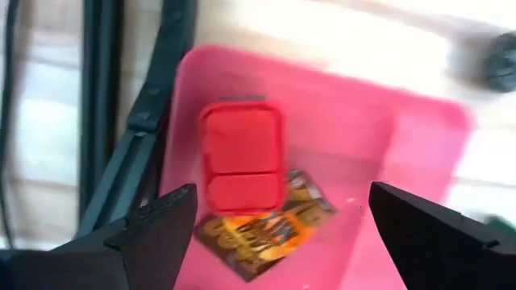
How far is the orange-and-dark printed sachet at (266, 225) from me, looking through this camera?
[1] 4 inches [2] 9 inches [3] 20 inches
2
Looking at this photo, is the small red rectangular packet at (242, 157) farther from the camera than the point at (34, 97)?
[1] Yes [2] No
2
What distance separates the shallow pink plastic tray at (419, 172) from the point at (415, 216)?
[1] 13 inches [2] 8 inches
2
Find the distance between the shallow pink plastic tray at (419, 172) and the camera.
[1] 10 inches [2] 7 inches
1
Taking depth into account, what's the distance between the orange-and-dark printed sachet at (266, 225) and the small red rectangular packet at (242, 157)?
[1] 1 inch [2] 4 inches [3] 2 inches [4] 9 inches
2
